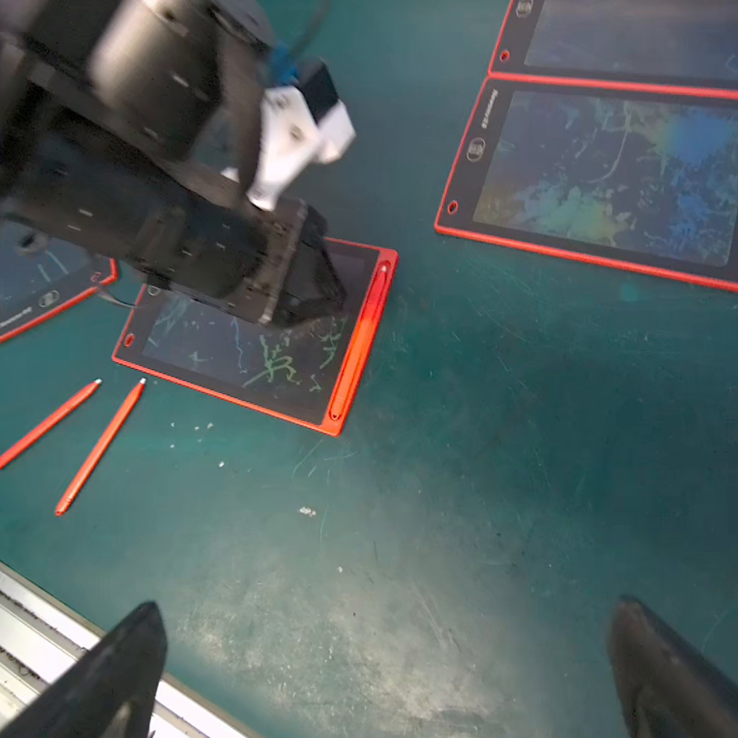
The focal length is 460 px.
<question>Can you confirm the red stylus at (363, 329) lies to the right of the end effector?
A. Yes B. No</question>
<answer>B.</answer>
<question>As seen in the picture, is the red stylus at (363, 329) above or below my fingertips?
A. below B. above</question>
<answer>B.</answer>
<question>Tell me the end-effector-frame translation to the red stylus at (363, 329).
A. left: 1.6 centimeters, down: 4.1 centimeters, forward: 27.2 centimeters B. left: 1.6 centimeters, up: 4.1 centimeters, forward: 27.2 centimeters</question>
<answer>A.</answer>
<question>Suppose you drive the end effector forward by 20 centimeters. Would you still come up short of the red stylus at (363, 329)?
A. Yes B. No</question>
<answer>A.</answer>
